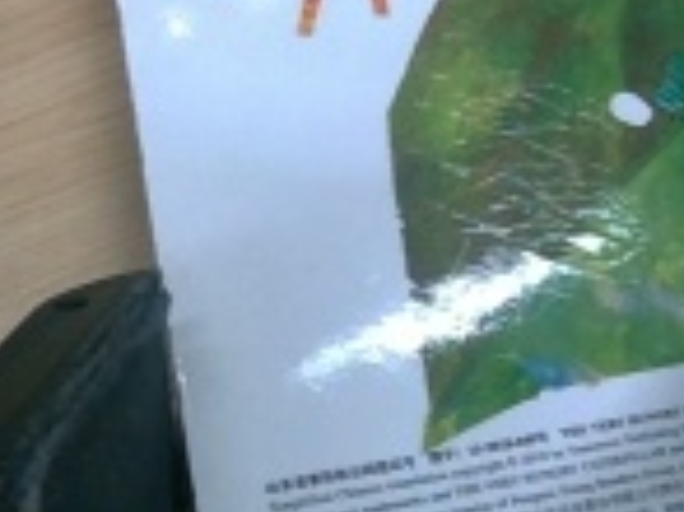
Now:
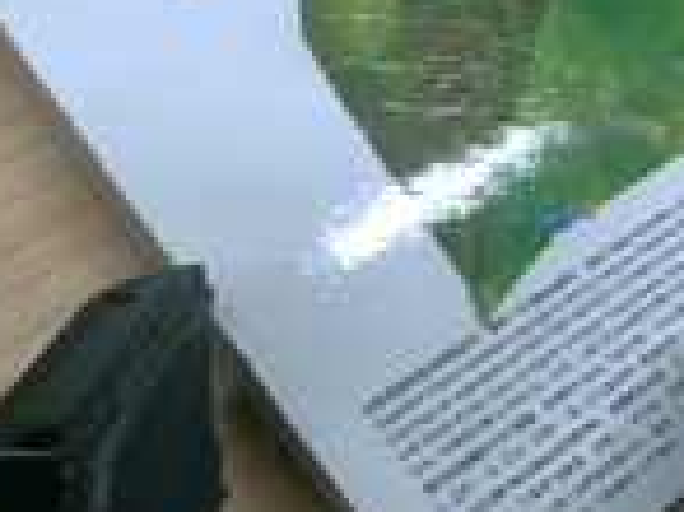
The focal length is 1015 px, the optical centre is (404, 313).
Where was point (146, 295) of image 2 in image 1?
on the gripper
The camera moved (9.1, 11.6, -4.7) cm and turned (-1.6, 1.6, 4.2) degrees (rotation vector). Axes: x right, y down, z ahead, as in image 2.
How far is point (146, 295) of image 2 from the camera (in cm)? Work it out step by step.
Same point in image 1: it moves with the camera, so can't triangulate
Estimated depth ≈ 8.7 cm
